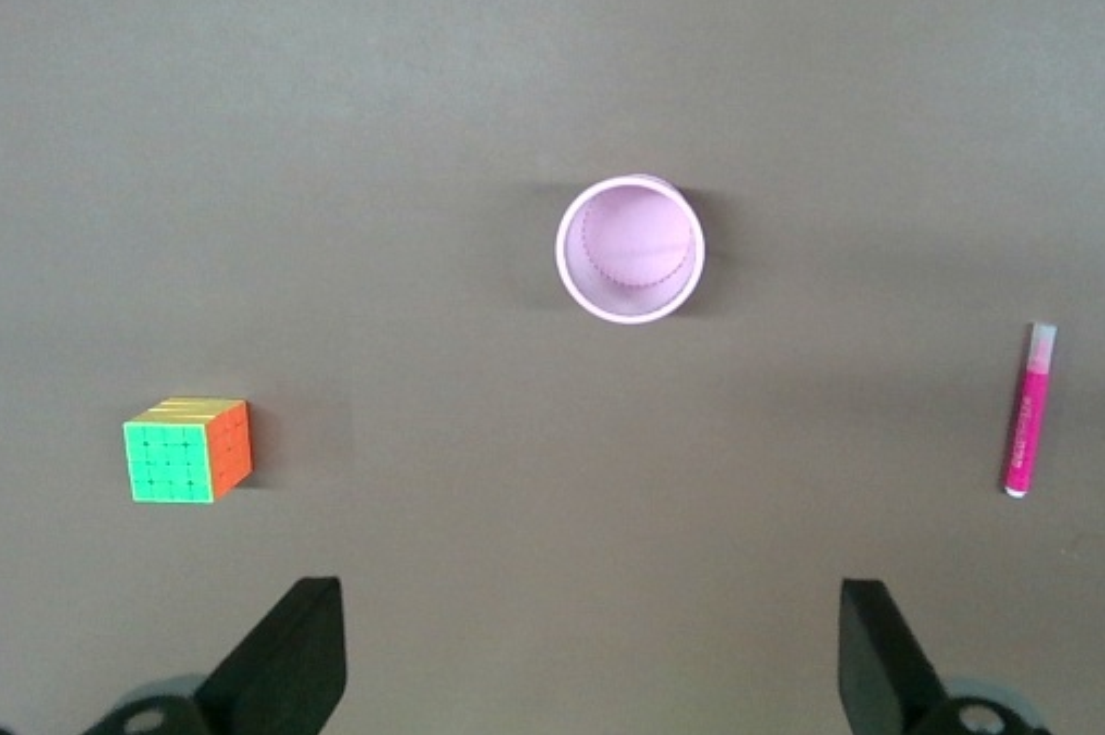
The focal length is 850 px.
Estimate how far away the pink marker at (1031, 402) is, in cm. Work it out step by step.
Physical size ≈ 13.0 cm
Endpoints: (1014, 496), (1046, 325)
Size in pixels = √((1046 − 1014)² + (496 − 325)²) = 174 px
Depth = focal length × physical size / size in pixels = 850 × 13.0 / 174 = 63.5 cm
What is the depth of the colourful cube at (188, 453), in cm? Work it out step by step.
Physical size ≈ 7.6 cm
Endpoints: (188, 399), (188, 501)
Size in pixels = 501 − 399 = 102 px
Depth = focal length × physical size / size in pixels = 850 × 7.6 / 102 = 63.3 cm
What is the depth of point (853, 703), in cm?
14.0
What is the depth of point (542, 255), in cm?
61.2
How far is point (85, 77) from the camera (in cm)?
59.5
